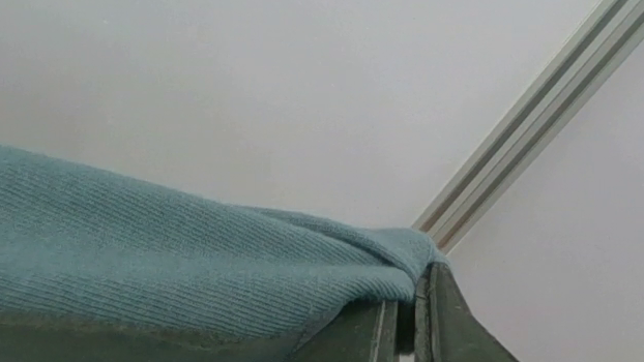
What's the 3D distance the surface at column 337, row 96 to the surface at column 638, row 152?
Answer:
about 230 millimetres
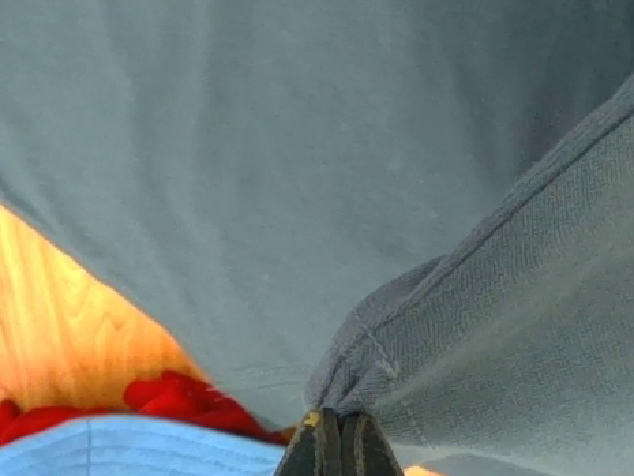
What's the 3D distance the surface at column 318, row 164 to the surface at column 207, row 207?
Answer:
about 57 millimetres
